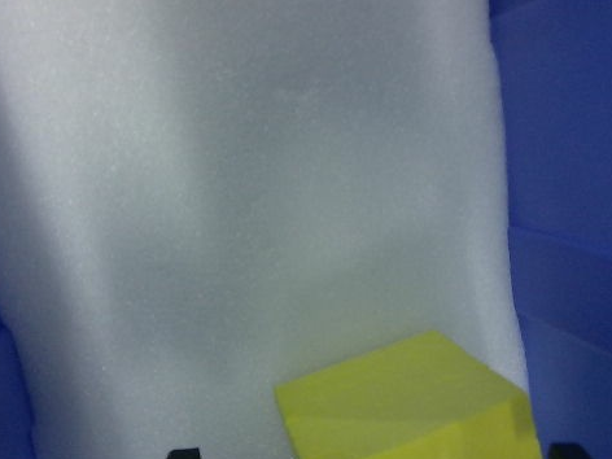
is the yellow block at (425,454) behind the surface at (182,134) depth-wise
No.
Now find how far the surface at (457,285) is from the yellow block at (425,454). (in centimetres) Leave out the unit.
7.6
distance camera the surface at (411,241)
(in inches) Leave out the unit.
8.2
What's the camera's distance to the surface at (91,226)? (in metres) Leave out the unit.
0.190
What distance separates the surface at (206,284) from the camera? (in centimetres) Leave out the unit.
19.8
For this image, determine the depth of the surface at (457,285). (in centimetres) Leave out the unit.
21.4
